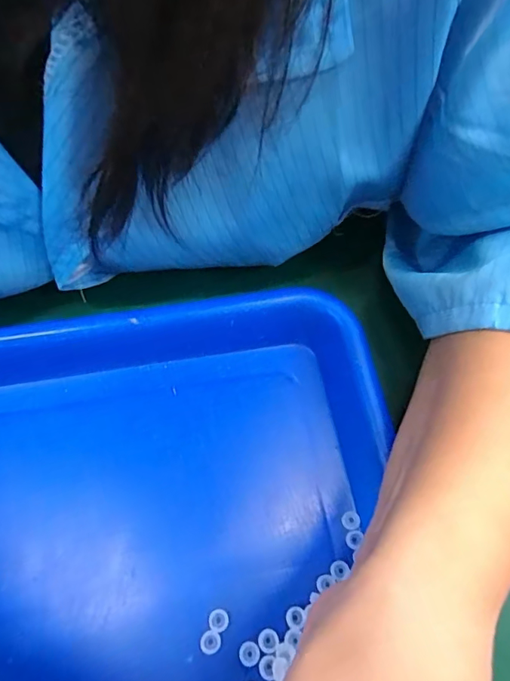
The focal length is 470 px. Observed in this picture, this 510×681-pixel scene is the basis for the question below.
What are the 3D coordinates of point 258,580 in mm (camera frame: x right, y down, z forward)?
(1, 102, 200)

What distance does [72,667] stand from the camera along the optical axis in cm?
18.7

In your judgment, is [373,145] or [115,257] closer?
[373,145]

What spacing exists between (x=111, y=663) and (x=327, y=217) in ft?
0.685

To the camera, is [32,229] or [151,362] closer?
[32,229]

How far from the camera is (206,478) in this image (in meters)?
0.222

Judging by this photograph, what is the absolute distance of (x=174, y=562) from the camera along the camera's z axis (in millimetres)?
206

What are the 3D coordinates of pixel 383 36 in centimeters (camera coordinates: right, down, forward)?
(4.1, -9.8, 15.1)

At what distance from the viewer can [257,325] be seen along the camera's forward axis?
23.8 cm

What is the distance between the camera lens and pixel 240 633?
18.8 cm

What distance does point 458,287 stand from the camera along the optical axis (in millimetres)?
188

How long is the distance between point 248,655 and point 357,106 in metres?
0.211

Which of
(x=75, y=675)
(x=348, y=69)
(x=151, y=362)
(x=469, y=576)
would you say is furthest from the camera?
(x=151, y=362)

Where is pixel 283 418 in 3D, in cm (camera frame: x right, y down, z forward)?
(1.4, 3.8, 22.8)

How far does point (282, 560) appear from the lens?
0.666ft

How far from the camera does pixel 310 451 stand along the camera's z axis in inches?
8.70

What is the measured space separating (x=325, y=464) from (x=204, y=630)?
85 mm

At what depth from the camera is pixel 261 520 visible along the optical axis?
8.34 inches

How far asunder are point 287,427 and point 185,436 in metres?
0.050

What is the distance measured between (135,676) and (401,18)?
25.3 cm

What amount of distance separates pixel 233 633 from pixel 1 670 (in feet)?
0.303

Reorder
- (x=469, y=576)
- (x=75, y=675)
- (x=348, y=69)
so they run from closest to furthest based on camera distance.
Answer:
(x=469, y=576)
(x=348, y=69)
(x=75, y=675)

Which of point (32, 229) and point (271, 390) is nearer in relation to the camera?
point (32, 229)
